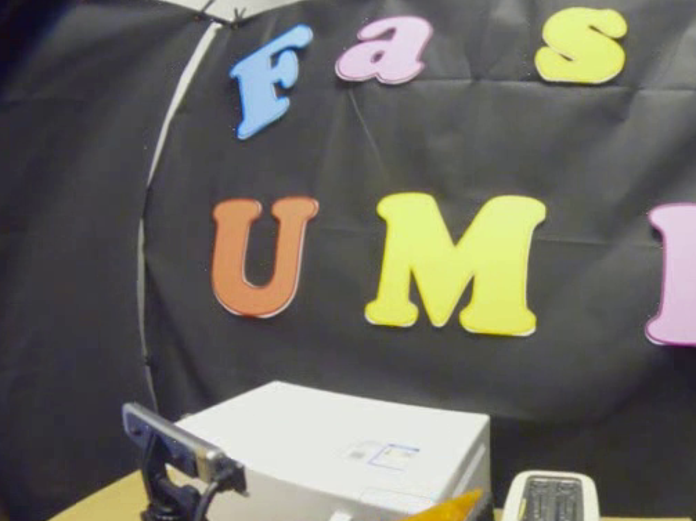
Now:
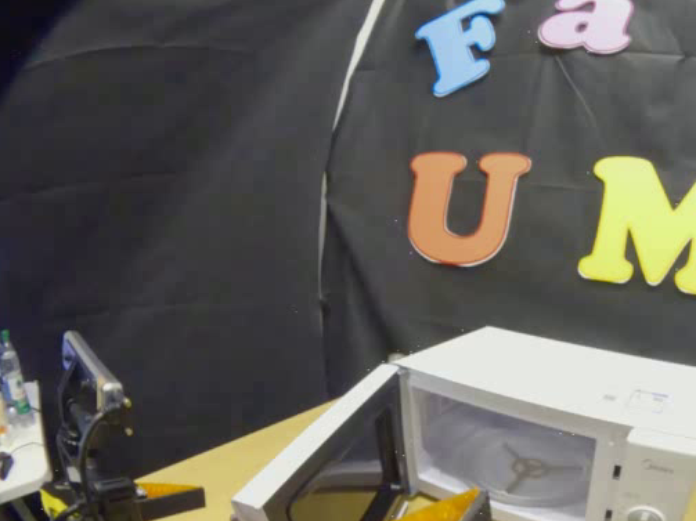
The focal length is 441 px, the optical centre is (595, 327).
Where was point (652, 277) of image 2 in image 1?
[437, 318]
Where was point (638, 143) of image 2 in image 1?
[421, 176]
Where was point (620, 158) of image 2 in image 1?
[403, 194]
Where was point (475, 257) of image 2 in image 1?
[271, 308]
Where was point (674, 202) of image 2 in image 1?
[455, 237]
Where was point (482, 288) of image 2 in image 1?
[282, 338]
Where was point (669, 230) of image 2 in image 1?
[451, 267]
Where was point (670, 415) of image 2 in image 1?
[412, 472]
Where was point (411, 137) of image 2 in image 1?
[214, 184]
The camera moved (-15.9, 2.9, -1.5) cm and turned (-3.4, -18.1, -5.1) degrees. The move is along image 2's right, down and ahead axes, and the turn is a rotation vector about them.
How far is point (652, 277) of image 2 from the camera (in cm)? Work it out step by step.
In image 1: (437, 318)
Lens distortion: too large to triangulate
Estimated depth ≈ 93.3 cm
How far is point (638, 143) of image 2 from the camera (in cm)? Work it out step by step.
In image 1: (421, 176)
Lens distortion: too large to triangulate
Estimated depth ≈ 90.3 cm
